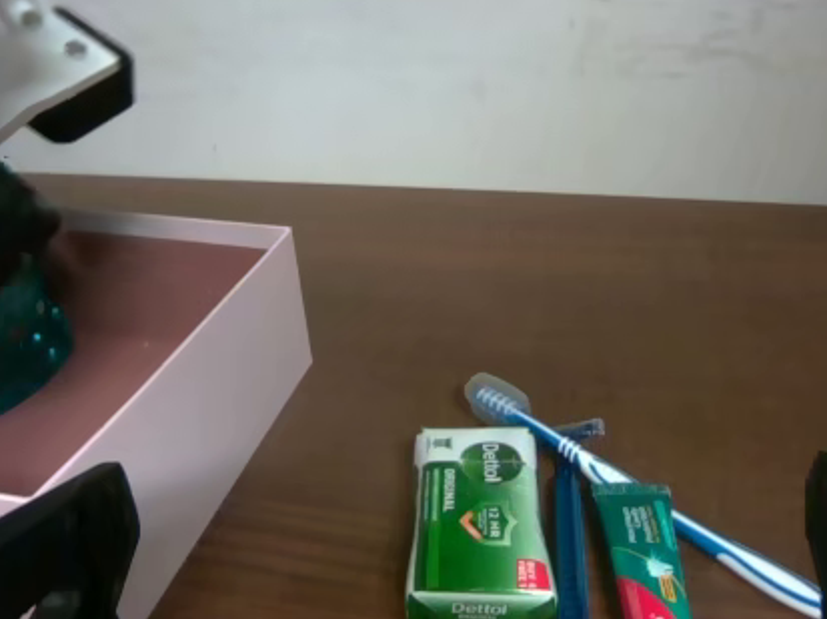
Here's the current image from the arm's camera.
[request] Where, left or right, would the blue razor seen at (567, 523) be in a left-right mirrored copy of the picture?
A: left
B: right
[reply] A
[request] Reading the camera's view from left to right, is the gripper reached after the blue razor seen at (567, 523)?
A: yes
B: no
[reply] B
